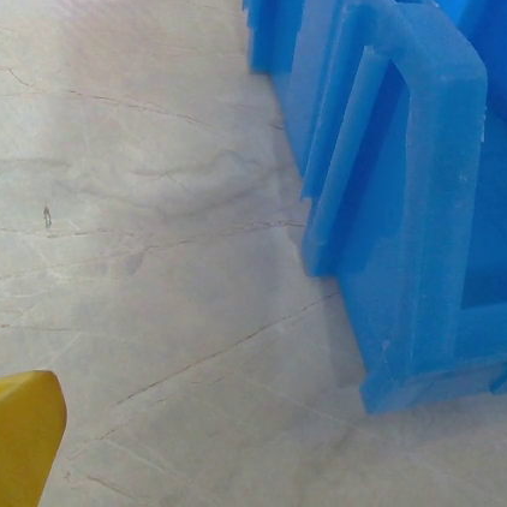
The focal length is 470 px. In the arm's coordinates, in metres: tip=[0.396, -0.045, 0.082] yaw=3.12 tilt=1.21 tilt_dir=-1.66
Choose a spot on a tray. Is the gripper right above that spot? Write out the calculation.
Tray: at (440, 171)
Spot straight below the gripper: (262, 481)
Gap right in the image ≈ 0.024 m
Gap up in the image ≈ 0.035 m
Image right, in the arm's axes = (cos(yaw), sin(yaw)) = (cos(3.12), sin(3.12)) = (-1.000, 0.022)
Image up, in the arm's axes = (-sin(yaw), cos(yaw)) = (-0.022, -1.000)
Move = gap right × image right + gap up × image up = 0.024 × (-1.000, 0.022) + 0.035 × (-0.022, -1.000) = (-0.025, -0.034) m
Goal = tip + move = (0.396, -0.045) + (-0.025, -0.034) = (0.371, -0.079) m
Length of the move = √((-0.025)² + (-0.034)²) = 0.042 m
Lined up (within 0.02 m)? 0.042 ≥ 0.02, so no
